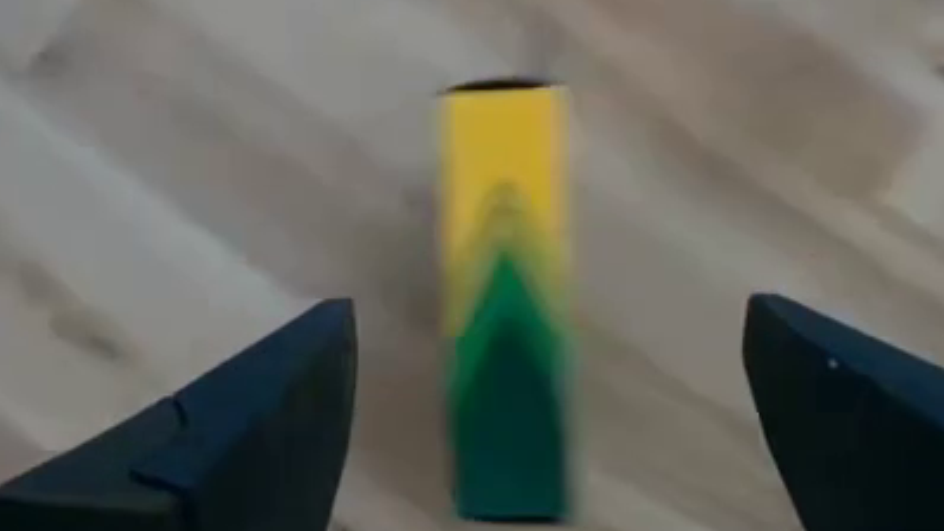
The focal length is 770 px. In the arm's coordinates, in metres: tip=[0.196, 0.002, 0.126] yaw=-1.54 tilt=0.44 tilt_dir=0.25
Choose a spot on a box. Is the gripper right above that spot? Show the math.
Box: at (504, 302)
Going straight down, the gripper lands at: (563, 297)
Error right in the image ~ -0.013 m
Error up in the image ~ -0.002 m
Image right, in the arm's axes = (cos(yaw), sin(yaw)) = (cos(-1.54), sin(-1.54)) = (0.031, -1.000)
Image up, in the arm's axes = (-sin(yaw), cos(yaw)) = (1.000, 0.031)
Move = error right * image right + error up * image up = -0.013 * (0.031, -1.000) + (-0.002) * (1.000, 0.031) = (-0.002, 0.013) m
Target = tip + move = (0.196, 0.002) + (-0.002, 0.013) = (0.194, 0.015) m
Length of the move = sqrt((-0.002)**2 + 0.013**2) = 0.013 m
Lined up (within 0.02 m)? 0.013 < 0.02, so yes
